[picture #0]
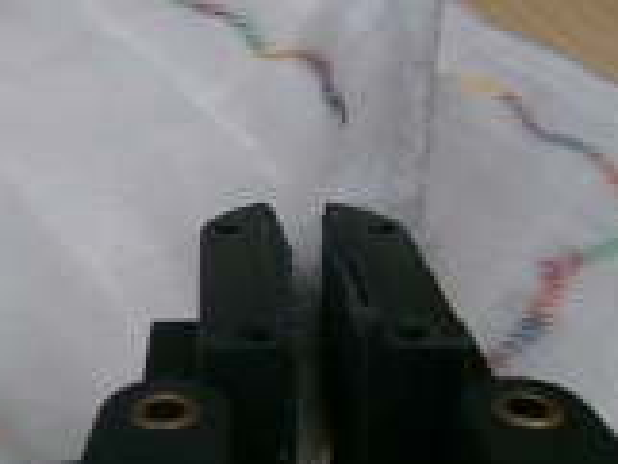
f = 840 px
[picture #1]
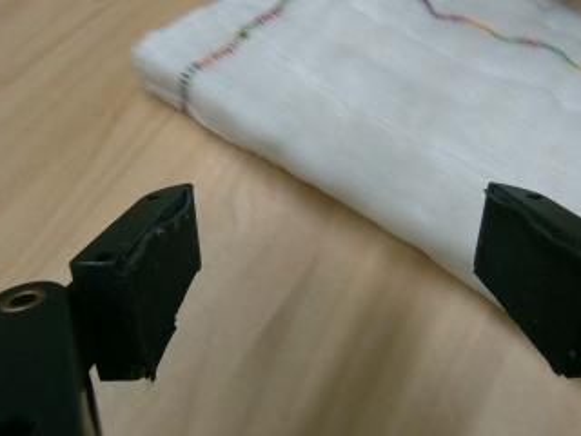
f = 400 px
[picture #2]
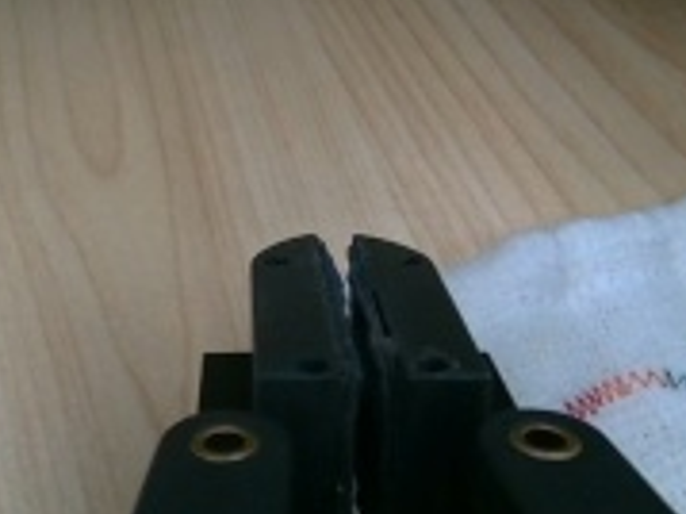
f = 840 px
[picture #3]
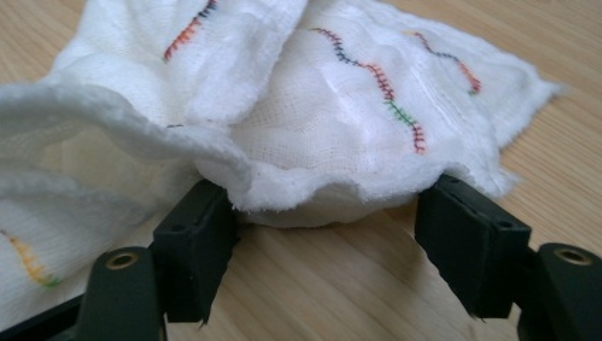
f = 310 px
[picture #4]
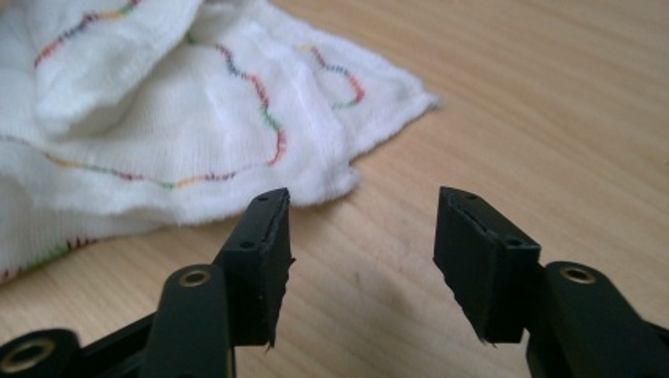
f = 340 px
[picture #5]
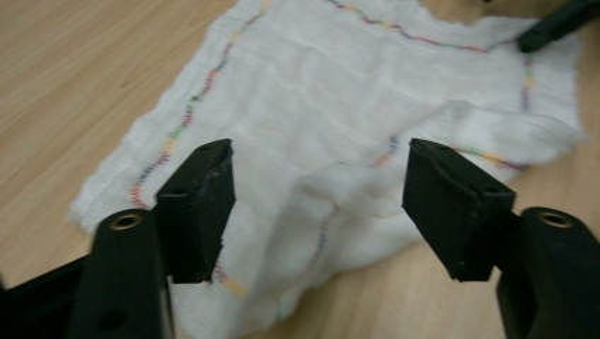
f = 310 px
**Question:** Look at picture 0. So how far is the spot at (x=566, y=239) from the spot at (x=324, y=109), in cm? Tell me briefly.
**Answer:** Going straight from the spot at (x=566, y=239) to the spot at (x=324, y=109) covers 6 centimeters.

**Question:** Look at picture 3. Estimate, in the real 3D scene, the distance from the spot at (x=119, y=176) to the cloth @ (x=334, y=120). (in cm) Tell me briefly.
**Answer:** From the spot at (x=119, y=176) to the cloth @ (x=334, y=120) it is 6 centimeters.

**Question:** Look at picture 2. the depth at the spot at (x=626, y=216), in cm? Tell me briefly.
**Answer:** The spot at (x=626, y=216) has a depth from the camera of 16 centimeters.

